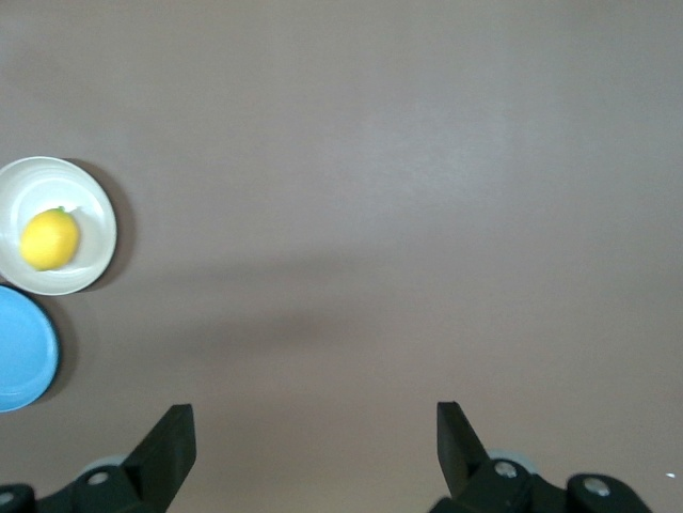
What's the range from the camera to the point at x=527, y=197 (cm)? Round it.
About 58 centimetres.
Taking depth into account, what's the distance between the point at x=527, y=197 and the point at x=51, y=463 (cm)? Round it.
About 84 centimetres.
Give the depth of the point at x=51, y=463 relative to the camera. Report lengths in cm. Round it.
About 66 centimetres.
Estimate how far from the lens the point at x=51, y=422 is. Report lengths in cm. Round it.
About 65 centimetres.
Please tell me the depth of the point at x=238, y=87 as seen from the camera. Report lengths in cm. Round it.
About 58 centimetres.
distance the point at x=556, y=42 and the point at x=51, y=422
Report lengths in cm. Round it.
About 94 centimetres.
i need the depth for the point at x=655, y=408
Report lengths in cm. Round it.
About 62 centimetres.
